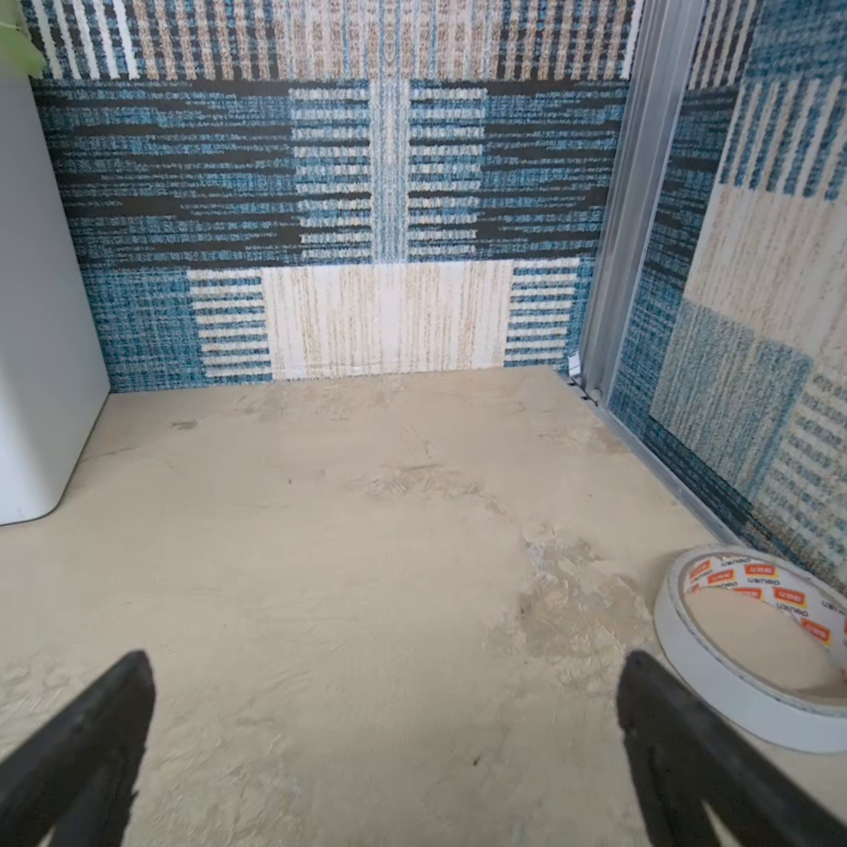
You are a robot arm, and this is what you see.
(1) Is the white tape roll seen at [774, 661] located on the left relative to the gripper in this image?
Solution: nope
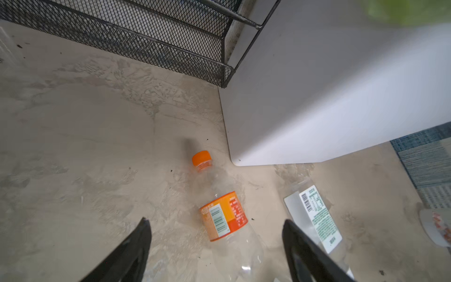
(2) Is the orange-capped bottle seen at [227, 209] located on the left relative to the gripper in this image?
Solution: nope
